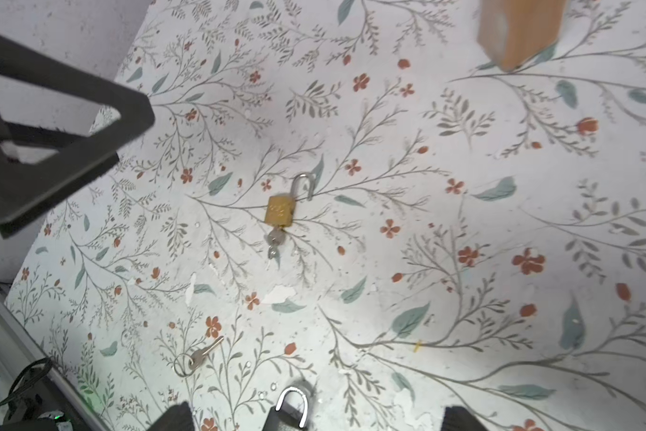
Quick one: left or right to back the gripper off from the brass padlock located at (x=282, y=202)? right
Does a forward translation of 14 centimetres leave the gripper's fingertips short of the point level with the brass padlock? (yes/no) Yes
